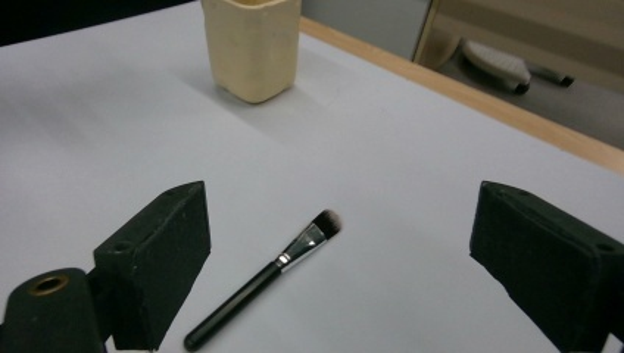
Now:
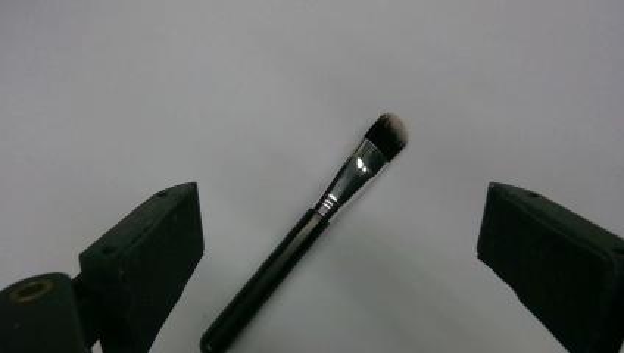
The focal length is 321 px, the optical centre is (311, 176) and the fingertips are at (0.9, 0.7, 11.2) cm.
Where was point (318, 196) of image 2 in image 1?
[277, 254]
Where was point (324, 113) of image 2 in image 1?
[287, 207]
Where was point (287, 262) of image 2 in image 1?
[249, 295]
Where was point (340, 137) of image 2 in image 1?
[295, 223]
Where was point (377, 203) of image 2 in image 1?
[319, 264]
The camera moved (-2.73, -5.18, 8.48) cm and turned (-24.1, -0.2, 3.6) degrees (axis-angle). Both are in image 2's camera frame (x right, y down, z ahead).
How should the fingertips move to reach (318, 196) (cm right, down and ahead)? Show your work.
Same point in image 1: (277, 254)
Lens distortion: small
Without the rotation = (277, 254) rotated by (24.1, 0.2, -3.6) degrees = (279, 119)
Parallax in y = 119 - 196 = -77 px
Pixels from centre = 119 - 176 = -57 px
Depth = (focal length × move down - pixels from centre × move ahead) / parallax = (321 × (-5.18) - (-57) × 8.48) / (-77) = (-1662.78 - (-483.36)) / (-77) = -1179.42 / (-77) = 15.3 cm
Right of the camera = (x - centre x) × depth / focal length = (318 - 311) × 15.3 / 321 = 0.3 cm
Down from the camera = (y - centre y) × depth / focal length = (196 - 176) × 15.3 / 321 = 1.0 cm
From the fingertips = (right, down, depth) - fingertips = (0.3, 1.0, 15.3) - (0.9, 0.7, 11.2) = (-0.6, 0.3, 4.1) cm
Between the fingers? no
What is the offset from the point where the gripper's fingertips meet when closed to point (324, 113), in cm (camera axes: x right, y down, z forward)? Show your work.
Same point in image 1: (287, 207)
Lens distortion: small
Without the rotation = (287, 207) rotated by (24.1, 0.2, -3.6) degrees = (285, 70)
Parallax in y = 70 - 113 = -43 px
Pixels from centre = 70 - 176 = -106 px
Depth = (focal length × move down - pixels from centre × move ahead) / parallax = (321 × (-5.18) - (-106) × 8.48) / (-43) = (-1662.78 - (-898.88)) / (-43) = -763.9 / (-43) = 17.8 cm
Right of the camera = (x - centre x) × depth / focal length = (324 - 311) × 17.8 / 321 = 0.7 cm
Down from the camera = (y - centre y) × depth / focal length = (113 - 176) × 17.8 / 321 = -3.5 cm
From the fingertips = (right, down, depth) - fingertips = (0.7, -3.5, 17.8) - (0.9, 0.7, 11.2) = (-0.2, -4.2, 6.6) cm
Between the fingers? no
